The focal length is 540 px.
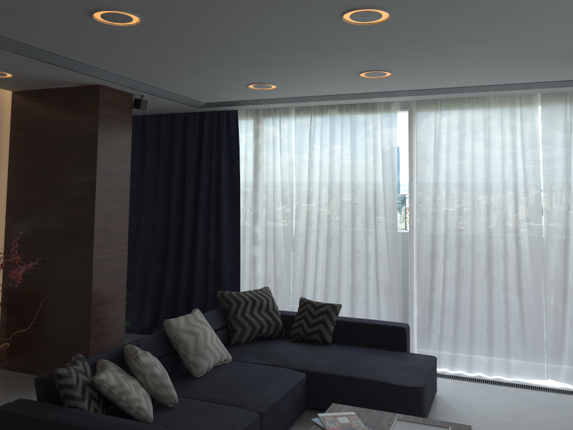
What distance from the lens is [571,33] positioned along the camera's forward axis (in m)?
3.04

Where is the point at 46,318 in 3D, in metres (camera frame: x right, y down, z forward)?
(-2.10, 0.90, 4.88)

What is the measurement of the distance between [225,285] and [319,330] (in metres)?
1.55

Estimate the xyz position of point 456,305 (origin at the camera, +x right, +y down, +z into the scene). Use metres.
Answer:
(1.58, 0.83, 5.14)

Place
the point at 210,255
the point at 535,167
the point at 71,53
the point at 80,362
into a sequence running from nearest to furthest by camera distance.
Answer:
the point at 80,362, the point at 71,53, the point at 535,167, the point at 210,255

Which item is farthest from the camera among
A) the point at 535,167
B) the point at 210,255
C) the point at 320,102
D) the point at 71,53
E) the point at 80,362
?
the point at 210,255

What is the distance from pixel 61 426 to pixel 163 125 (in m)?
4.16

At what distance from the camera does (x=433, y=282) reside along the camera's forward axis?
5.20m

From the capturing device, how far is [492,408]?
14.2 ft

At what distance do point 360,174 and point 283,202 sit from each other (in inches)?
34.7

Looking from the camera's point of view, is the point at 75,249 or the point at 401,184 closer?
the point at 75,249

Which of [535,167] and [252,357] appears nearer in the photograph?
[252,357]

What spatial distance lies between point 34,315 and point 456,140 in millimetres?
4192

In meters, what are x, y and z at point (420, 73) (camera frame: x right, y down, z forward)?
(1.03, -1.08, 4.08)

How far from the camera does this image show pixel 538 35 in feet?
10.1

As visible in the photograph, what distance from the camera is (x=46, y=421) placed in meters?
2.72

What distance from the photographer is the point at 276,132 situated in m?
5.84

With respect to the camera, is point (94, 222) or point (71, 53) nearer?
point (71, 53)

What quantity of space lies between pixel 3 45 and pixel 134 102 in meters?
1.72

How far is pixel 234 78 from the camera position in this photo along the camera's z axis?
4.33 m

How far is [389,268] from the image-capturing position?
5444mm

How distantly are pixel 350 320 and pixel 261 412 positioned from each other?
1.70 meters

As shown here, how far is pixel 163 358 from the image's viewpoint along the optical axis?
3973mm
